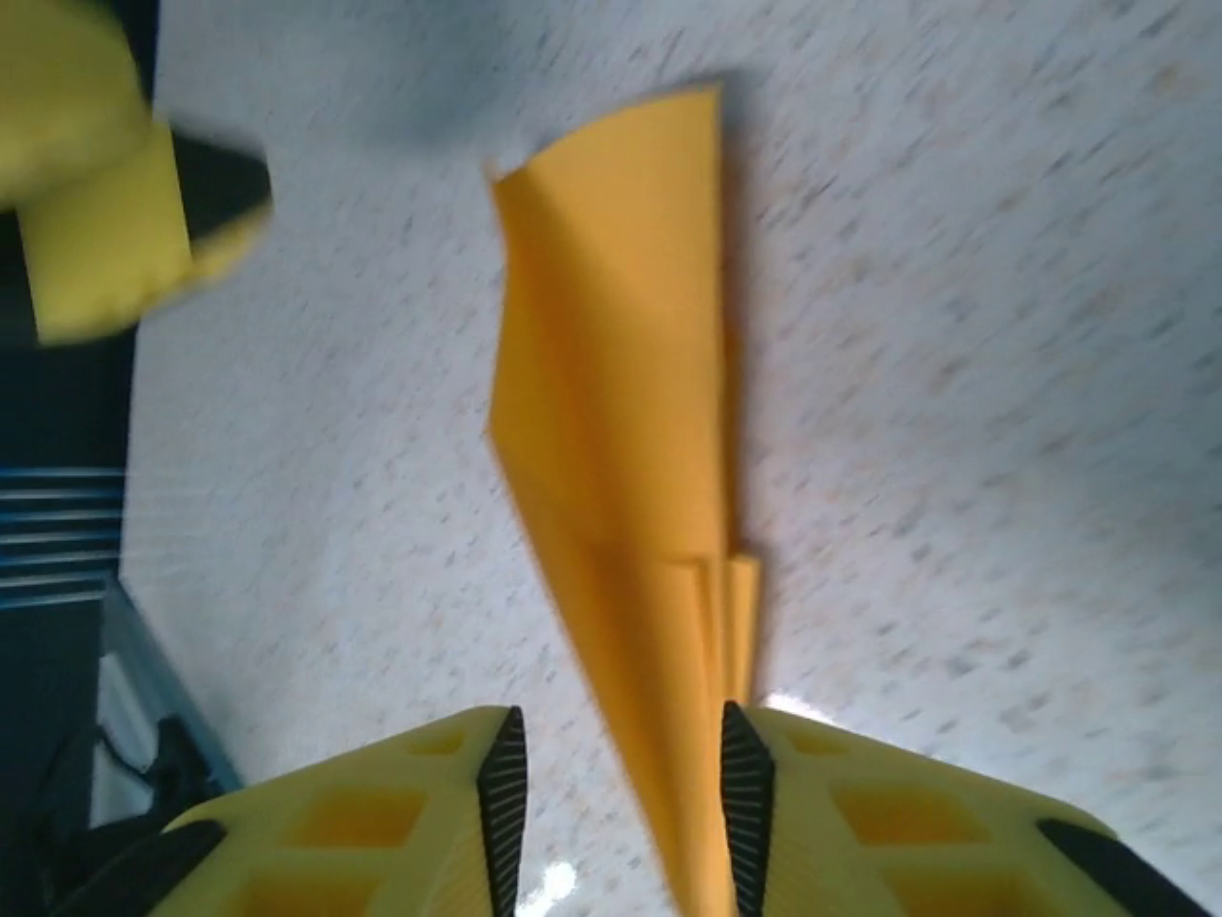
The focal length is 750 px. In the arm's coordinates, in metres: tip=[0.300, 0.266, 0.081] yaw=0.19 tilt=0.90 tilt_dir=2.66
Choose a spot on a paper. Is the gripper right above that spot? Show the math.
Paper: at (613, 386)
Spot straight below the gripper: (890, 653)
Offset right in the picture ≈ -0.068 m
Offset up in the picture ≈ 0.060 m
Picture right, in the arm's axes = (cos(yaw), sin(yaw)) = (cos(0.19), sin(0.19)) = (0.982, 0.189)
Picture up, in the arm's axes = (-sin(yaw), cos(yaw)) = (-0.189, 0.982)
Move = offset right × picture right + offset up × picture up = -0.068 × (0.982, 0.189) + 0.060 × (-0.189, 0.982) = (-0.078, 0.046) m
New position = tip + move = (0.300, 0.266) + (-0.078, 0.046) = (0.222, 0.312) m
Distance to move = √((-0.078)² + 0.046²) = 0.091 m
Lined up (within 0.02 m)? 0.091 ≥ 0.02, so no
